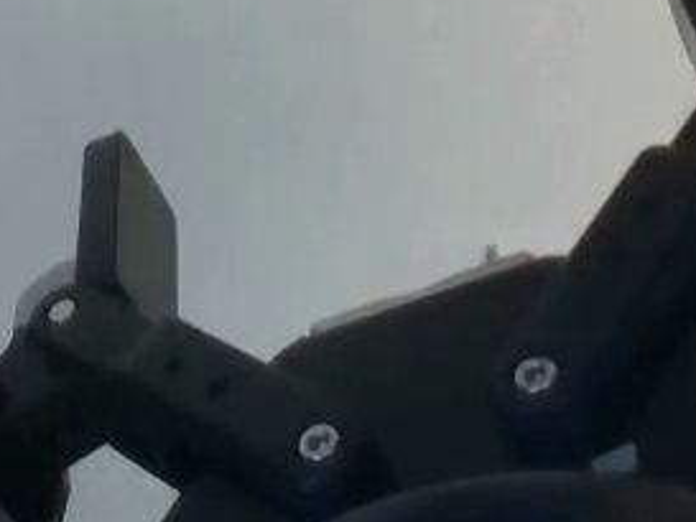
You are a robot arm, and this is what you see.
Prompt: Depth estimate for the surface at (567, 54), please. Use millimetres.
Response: 593 mm

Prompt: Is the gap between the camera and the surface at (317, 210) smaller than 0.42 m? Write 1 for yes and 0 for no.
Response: 0

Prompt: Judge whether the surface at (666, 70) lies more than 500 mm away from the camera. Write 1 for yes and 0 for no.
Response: 1

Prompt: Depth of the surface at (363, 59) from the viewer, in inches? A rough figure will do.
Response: 23 in

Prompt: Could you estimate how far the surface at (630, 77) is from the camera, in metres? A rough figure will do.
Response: 0.60 m

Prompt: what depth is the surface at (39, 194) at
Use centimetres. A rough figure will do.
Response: 64 cm

